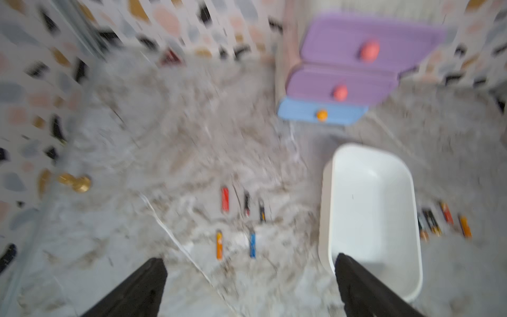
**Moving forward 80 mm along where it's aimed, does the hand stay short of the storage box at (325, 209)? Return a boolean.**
True

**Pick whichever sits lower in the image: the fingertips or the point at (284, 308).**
The point at (284, 308)

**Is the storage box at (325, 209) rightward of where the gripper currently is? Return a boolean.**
True

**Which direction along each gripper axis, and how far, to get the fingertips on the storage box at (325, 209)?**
143 mm right, then 135 mm down, then 204 mm forward

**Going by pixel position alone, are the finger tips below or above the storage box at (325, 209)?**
Below

